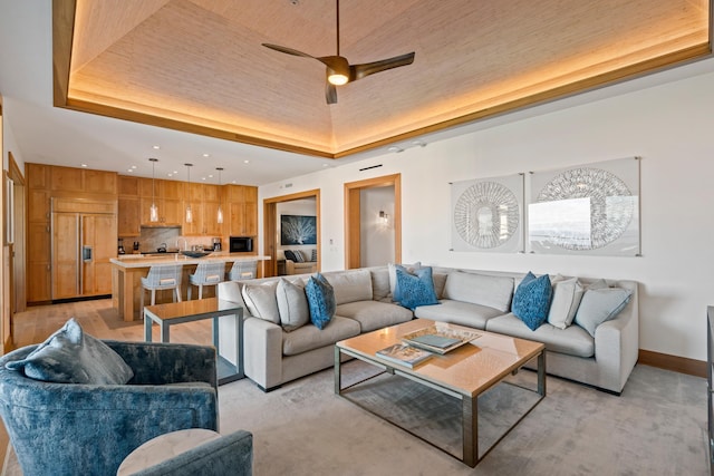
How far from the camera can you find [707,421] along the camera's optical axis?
2.24 m

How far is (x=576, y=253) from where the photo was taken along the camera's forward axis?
372 cm

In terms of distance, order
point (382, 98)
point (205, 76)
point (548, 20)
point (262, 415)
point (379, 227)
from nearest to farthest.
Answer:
point (262, 415), point (548, 20), point (205, 76), point (382, 98), point (379, 227)

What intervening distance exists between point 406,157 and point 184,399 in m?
4.67

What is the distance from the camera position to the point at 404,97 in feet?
14.3

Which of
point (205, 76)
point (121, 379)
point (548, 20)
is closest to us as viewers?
point (121, 379)

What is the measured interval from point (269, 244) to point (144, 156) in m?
3.84

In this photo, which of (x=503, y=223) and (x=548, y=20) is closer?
(x=548, y=20)

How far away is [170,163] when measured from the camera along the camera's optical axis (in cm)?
625

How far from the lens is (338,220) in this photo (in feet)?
21.4

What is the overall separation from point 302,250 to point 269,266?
159 cm

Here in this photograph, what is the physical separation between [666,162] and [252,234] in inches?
328

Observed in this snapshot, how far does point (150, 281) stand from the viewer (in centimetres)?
500

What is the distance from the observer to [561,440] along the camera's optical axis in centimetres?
211

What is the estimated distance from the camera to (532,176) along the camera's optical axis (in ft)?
13.2

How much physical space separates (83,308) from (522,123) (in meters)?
7.61

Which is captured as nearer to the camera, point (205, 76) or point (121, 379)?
point (121, 379)

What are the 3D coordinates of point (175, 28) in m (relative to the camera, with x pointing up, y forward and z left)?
(1.95, 3.15, 1.69)

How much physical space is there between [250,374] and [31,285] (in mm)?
5912

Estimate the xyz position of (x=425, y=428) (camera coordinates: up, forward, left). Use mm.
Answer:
(-1272, 2256, -457)

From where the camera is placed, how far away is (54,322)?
5.02 metres

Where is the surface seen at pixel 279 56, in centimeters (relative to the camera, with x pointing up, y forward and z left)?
(200, 372, 85)
